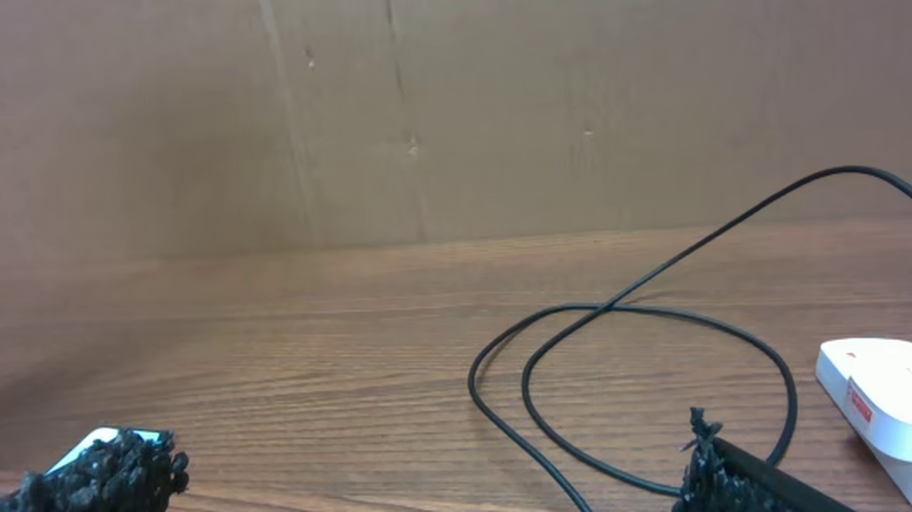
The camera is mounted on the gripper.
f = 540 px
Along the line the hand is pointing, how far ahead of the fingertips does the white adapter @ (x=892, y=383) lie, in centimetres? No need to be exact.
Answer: 14 centimetres.
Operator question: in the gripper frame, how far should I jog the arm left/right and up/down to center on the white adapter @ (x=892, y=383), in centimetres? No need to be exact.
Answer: Right 23 centimetres, down 9 centimetres.
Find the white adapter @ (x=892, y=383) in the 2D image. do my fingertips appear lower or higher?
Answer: Lower.
